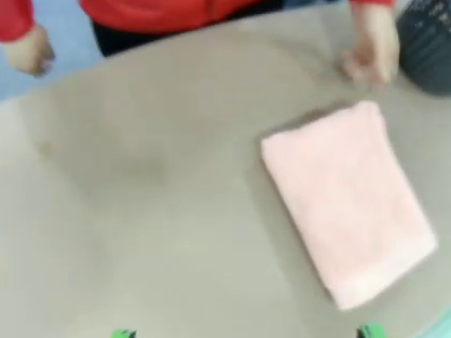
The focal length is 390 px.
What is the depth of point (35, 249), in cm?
45.7
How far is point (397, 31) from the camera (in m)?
0.633
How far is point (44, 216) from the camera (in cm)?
46.7
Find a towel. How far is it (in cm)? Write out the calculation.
Pixel: (347, 210)
Edges: (313, 120), (393, 283)
Span in the image = sqrt((393 - 313)^2 + (283 - 120)^2) = 182 px
Physical span ≈ 25.8 cm
Depth = focal length * physical span / span in the image = 390 * 25.8 / 182 = 55.3 cm
